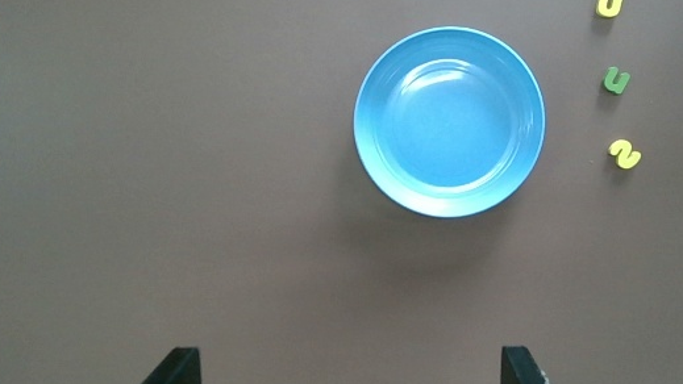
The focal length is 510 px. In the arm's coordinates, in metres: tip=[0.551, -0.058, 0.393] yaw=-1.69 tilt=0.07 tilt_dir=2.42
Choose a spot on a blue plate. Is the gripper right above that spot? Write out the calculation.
Blue plate: pixel (449, 112)
Spot straight below the gripper: (388, 172)
Offset right in the picture ~ 0.066 m
Offset up in the picture ~ 0.061 m
Picture right, in the arm's axes = (cos(yaw), sin(yaw)) = (cos(-1.69), sin(-1.69)) = (-0.119, -0.993)
Picture up, in the arm's axes = (-sin(yaw), cos(yaw)) = (0.993, -0.119)
Move = offset right * picture right + offset up * picture up = 0.066 * (-0.119, -0.993) + 0.061 * (0.993, -0.119) = (0.053, -0.073) m
Goal = tip + move = (0.551, -0.058) + (0.053, -0.073) = (0.604, -0.131) m
Length of the move = sqrt(0.053**2 + (-0.073)**2) = 0.090 m
Lined up (within 0.02 m)? 0.090 >= 0.02, so no
